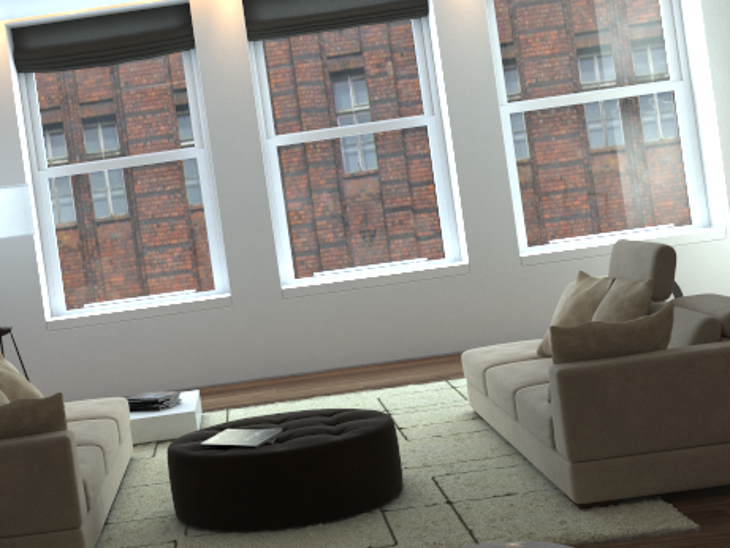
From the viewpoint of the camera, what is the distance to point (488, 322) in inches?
433

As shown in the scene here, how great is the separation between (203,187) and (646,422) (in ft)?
19.5

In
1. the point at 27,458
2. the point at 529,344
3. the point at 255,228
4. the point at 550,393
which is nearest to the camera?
the point at 27,458

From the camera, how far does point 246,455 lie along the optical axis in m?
5.98

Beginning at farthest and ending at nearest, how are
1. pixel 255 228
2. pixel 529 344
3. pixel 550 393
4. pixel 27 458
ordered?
pixel 255 228 > pixel 529 344 > pixel 550 393 > pixel 27 458

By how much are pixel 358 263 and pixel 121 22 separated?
2679 millimetres

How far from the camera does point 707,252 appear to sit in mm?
11117

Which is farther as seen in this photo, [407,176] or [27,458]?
[407,176]

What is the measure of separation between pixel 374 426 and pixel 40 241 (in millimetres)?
5424

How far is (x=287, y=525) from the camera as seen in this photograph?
597 cm

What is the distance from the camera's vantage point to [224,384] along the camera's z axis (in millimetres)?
10850

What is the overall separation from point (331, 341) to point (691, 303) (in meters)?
4.74

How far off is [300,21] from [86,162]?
6.66ft

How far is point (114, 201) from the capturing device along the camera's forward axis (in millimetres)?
11011

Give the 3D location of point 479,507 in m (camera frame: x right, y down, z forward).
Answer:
(0.47, 0.97, 6.01)

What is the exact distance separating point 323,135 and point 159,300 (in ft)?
6.06

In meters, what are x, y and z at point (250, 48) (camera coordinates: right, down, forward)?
(-0.90, -1.79, 11.03)

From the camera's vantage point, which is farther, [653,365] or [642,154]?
[642,154]

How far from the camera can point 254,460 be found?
5.96 metres

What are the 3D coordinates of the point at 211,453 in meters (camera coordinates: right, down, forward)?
(-0.67, 0.78, 6.09)

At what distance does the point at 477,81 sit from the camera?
10883 mm

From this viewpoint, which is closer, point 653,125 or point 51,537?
point 51,537

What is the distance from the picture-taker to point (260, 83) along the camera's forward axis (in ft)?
36.4
